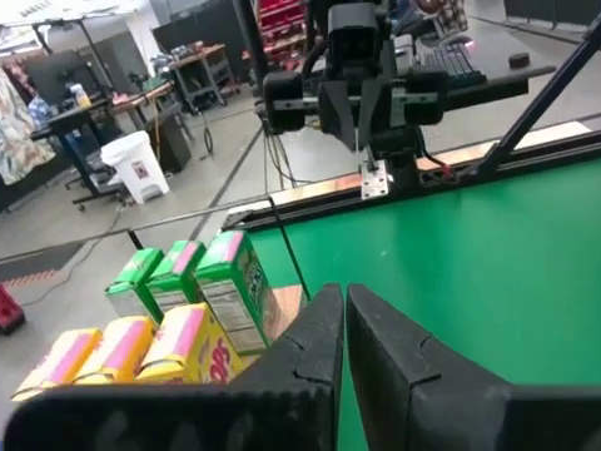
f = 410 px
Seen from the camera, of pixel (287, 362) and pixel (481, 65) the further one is pixel (481, 65).
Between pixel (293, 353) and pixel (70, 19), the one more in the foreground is pixel (293, 353).
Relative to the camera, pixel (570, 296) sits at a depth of 44.4 cm.
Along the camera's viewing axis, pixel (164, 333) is 32.4 cm out.
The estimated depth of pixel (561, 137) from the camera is 74.9 cm.
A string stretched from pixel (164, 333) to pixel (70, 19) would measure 546.6 cm.
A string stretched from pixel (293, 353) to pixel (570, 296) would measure 48.7 cm.
